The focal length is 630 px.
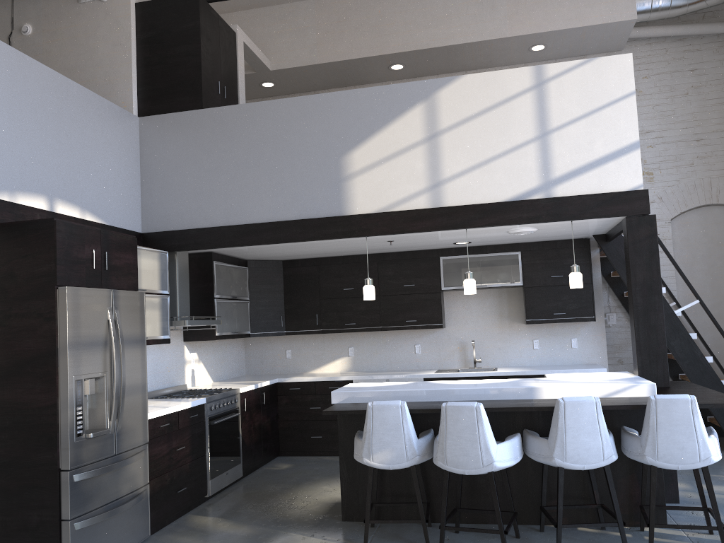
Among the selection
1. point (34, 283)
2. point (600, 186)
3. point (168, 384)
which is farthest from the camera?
point (168, 384)

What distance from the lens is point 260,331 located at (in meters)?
7.38

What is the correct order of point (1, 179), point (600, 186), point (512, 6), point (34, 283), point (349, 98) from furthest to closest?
point (512, 6) > point (349, 98) > point (600, 186) > point (1, 179) > point (34, 283)

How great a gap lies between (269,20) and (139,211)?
3338 mm

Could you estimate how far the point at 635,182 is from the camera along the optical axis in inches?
193

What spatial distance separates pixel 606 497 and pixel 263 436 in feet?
11.9

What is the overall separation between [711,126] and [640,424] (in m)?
4.69

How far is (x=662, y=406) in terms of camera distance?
3.76 m

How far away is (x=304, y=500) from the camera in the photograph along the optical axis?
527cm

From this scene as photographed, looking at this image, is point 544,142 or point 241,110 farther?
point 241,110

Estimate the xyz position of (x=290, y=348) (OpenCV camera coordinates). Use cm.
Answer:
(-90, 84, 787)

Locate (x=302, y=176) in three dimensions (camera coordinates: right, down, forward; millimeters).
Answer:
(-525, -920, 5504)

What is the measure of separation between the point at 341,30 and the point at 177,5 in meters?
2.21

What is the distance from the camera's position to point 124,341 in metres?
4.27

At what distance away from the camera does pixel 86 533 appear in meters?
3.79

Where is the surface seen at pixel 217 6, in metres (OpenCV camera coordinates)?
(-1.77, -3.36, 7.68)

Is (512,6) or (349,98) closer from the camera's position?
(349,98)

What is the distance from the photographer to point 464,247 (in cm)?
718

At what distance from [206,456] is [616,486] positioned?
3277 mm

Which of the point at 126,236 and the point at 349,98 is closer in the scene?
the point at 126,236

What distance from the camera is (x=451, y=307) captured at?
746 centimetres

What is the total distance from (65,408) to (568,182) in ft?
13.0

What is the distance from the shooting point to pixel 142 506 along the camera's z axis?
4.38 m
